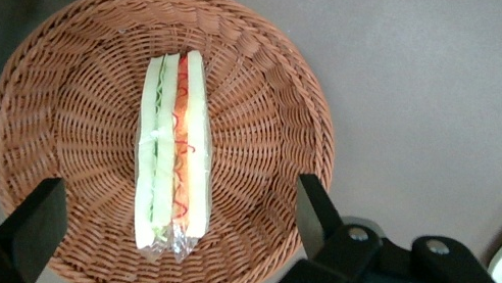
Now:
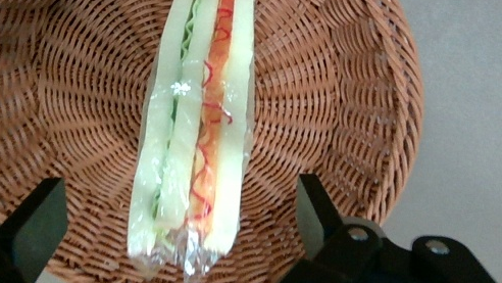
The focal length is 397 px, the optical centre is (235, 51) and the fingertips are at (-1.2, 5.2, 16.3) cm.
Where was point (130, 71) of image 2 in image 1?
[123, 126]
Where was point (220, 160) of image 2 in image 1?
[189, 177]
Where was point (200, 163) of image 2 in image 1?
[177, 182]
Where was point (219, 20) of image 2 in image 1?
[179, 82]
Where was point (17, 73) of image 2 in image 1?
[41, 141]
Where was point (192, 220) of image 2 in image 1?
[175, 218]
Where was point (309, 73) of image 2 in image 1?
[253, 106]
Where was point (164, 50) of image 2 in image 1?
[144, 109]
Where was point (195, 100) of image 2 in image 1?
[169, 140]
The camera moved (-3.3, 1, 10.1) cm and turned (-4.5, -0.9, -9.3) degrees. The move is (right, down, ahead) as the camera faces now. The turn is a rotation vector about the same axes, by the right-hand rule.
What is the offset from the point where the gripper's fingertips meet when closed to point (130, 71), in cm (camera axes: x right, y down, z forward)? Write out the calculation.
In image 1: (123, 126)
Lens distortion: small
Without the rotation = (123, 126) rotated by (4.5, 0.9, 9.3) degrees = (123, 76)
Parallax in x = 123 - 130 = -7 px, too small to triangulate
Depth ≈ 27.4 cm
Right of the camera = (x - centre x) · depth / focal length = (130 - 235) · 27.4 / 397 = -7.2 cm
Down from the camera = (y - centre y) · depth / focal length = (71 - 51) · 27.4 / 397 = 1.4 cm
Offset = (right, down, depth) - fingertips = (-7.2, 1.4, 27.4) - (-1.2, 5.2, 16.3) = (-6.0, -3.8, 11.1) cm
If I closed now, would that point be between the fingertips? no
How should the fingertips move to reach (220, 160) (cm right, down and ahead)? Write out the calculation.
In image 1: (189, 177)
Lens distortion: small
Without the rotation = (189, 177) rotated by (4.5, 0.9, 9.3) degrees = (179, 135)
Parallax in x = 179 - 220 = -41 px
Pixels from centre = 179 - 235 = -56 px
Depth = (focal length · move right - pixels from centre · move ahead) / parallax = (397 · (-3.3) - (-56) · 10.1) / (-41) = (-1310.1 - (-565.6)) / (-41) = -744.5 / (-41) = 18.2 cm
Right of the camera = (x - centre x) · depth / focal length = (220 - 235) · 18.2 / 397 = -0.7 cm
Down from the camera = (y - centre y) · depth / focal length = (160 - 51) · 18.2 / 397 = 5.0 cm
Offset = (right, down, depth) - fingertips = (-0.7, 5.0, 18.2) - (-1.2, 5.2, 16.3) = (0.5, -0.2, 1.9) cm
If I closed now, would that point be between the fingertips? no
